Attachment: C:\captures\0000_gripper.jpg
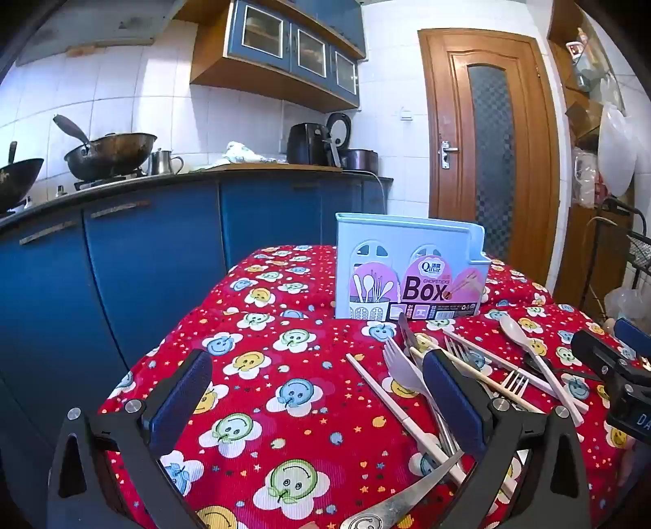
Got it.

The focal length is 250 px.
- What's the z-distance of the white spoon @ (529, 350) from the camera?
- Around 17.1 centimeters
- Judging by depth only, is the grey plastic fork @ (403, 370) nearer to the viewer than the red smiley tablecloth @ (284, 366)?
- Yes
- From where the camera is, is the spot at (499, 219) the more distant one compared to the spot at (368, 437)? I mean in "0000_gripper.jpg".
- Yes
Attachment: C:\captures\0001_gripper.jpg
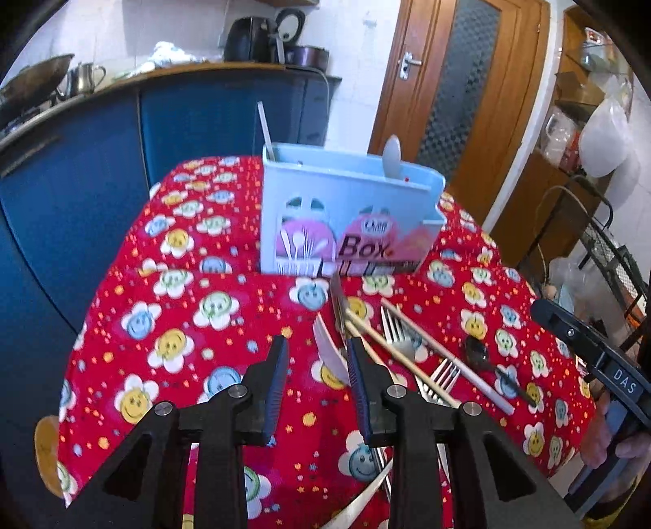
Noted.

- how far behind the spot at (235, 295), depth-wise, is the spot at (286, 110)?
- Around 70.5 centimeters
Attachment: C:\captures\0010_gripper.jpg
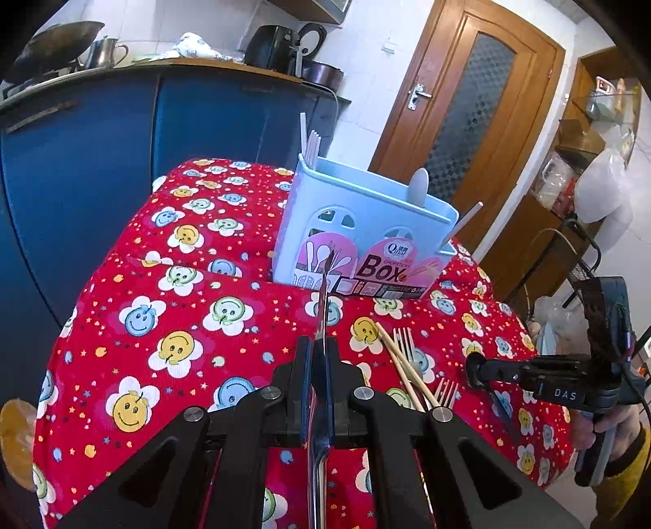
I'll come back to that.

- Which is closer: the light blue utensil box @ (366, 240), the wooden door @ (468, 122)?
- The light blue utensil box
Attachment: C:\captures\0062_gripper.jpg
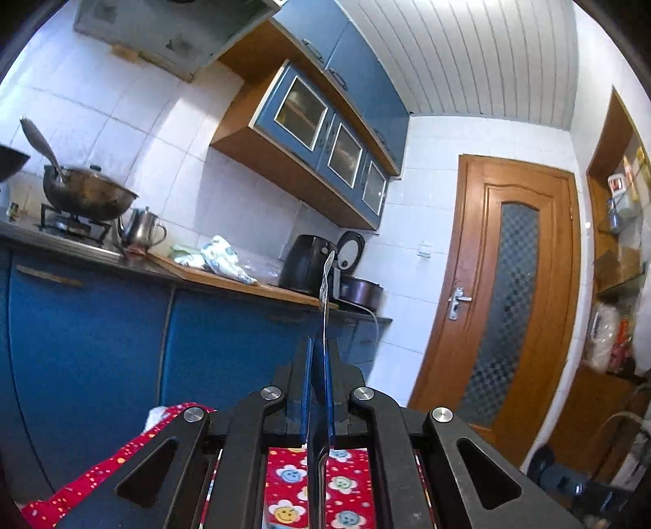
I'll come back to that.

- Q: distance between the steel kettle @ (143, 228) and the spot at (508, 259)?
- Around 171.1 centimeters
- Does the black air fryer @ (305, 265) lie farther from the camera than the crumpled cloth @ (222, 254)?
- Yes
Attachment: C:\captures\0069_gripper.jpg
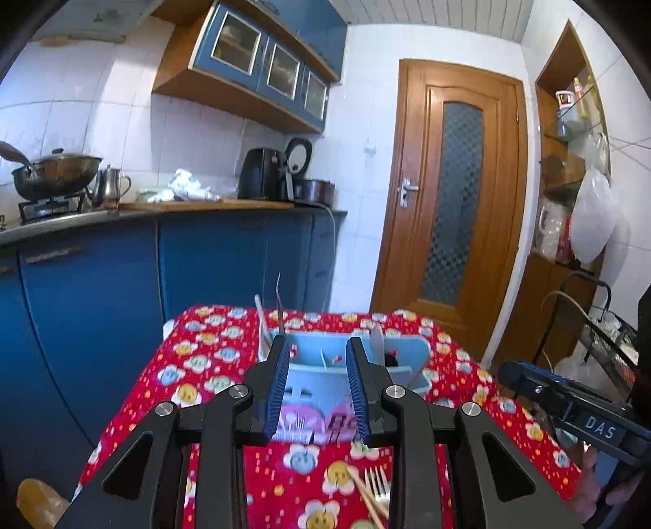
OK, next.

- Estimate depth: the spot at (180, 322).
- Around 43.3 centimeters
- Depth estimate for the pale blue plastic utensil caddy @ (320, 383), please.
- Around 21.3 centimeters
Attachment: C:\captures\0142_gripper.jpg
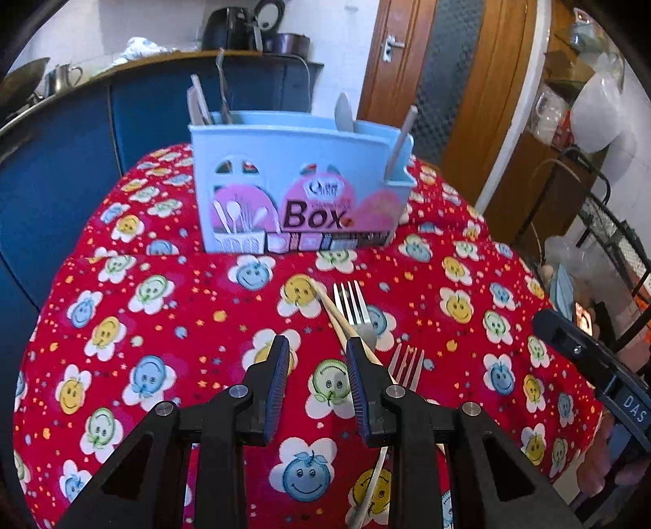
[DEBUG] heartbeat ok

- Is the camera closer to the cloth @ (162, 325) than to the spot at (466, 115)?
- Yes
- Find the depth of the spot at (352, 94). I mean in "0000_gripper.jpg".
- Around 136.0 centimeters
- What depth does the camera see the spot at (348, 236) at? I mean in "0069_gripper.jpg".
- Around 162.8 centimeters
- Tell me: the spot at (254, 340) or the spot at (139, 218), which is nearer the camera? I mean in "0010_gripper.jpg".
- The spot at (254, 340)
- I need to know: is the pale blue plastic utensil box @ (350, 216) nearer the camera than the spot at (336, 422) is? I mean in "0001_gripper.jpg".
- No
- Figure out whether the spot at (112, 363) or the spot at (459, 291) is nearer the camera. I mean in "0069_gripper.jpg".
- The spot at (112, 363)
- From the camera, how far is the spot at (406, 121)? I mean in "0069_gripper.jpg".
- Around 126.9 centimeters
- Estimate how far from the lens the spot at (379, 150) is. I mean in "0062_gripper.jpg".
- Around 133.9 centimeters
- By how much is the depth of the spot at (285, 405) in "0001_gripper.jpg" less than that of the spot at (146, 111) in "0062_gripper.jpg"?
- 48.1 centimeters
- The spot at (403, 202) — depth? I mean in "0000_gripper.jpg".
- Around 154.7 centimeters
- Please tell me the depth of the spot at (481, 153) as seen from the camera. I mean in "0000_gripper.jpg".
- Around 112.9 centimeters
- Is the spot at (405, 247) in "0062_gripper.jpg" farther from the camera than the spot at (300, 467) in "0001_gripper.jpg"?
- Yes
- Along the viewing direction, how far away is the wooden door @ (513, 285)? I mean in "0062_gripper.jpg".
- Around 107.7 centimeters
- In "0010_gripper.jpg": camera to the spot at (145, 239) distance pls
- Around 22.3 centimeters
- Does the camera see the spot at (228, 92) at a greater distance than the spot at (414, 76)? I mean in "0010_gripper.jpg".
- No
